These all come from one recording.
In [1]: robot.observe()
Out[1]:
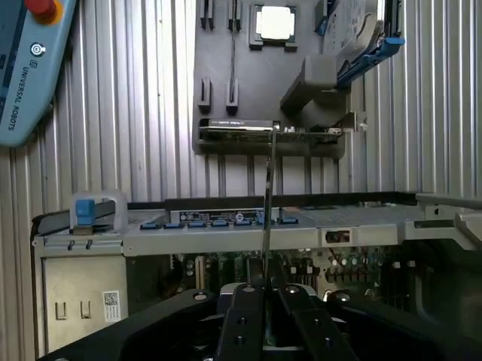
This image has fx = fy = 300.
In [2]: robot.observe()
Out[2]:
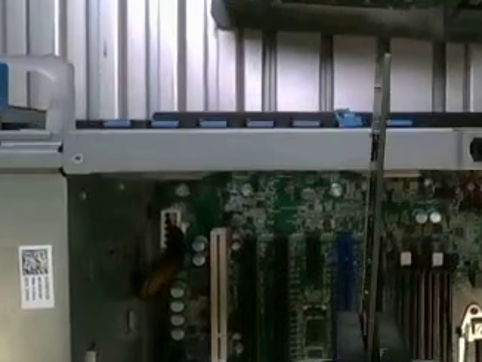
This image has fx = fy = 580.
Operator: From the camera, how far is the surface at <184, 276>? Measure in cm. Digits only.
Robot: 39.4
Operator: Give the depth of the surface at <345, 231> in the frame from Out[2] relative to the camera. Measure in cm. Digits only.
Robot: 38.4
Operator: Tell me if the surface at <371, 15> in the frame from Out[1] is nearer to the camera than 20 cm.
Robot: no
